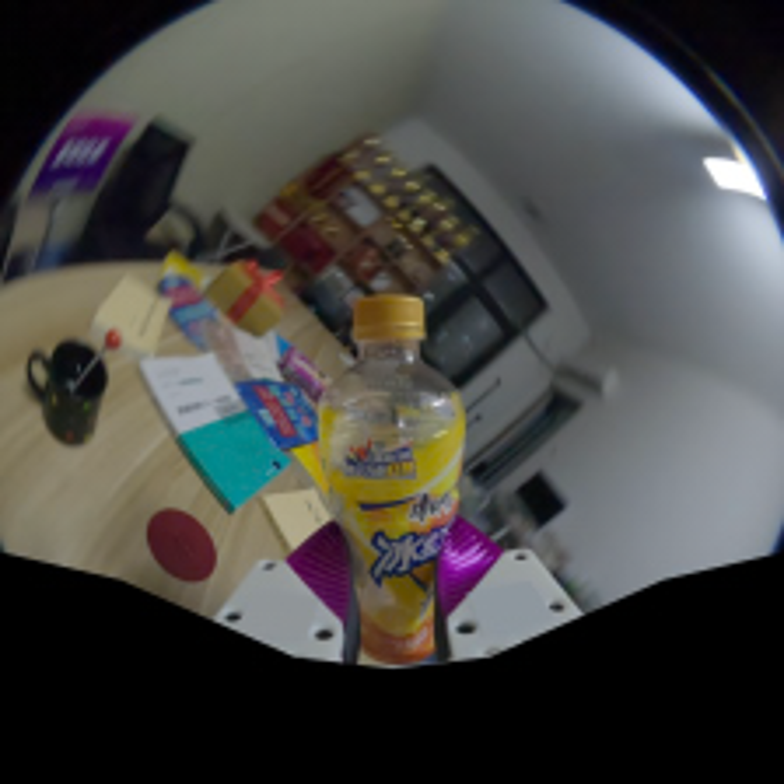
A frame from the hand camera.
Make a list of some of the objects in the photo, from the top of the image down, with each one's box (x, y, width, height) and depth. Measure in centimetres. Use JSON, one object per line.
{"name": "wooden display shelf", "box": [256, 136, 199, 158], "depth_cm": 258.7}
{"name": "gold gift box", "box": [206, 262, 78, 74], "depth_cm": 68.3}
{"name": "blue snack bag", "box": [158, 273, 59, 77], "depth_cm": 55.9}
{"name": "purple snack package", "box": [280, 346, 46, 56], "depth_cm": 79.3}
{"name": "teal and white booklet", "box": [140, 354, 150, 157], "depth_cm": 41.3}
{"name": "blue snack bag", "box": [234, 378, 84, 70], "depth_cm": 61.8}
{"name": "beige sticky note", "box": [262, 490, 67, 60], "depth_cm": 44.0}
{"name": "dark red coaster", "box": [147, 508, 70, 73], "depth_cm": 24.3}

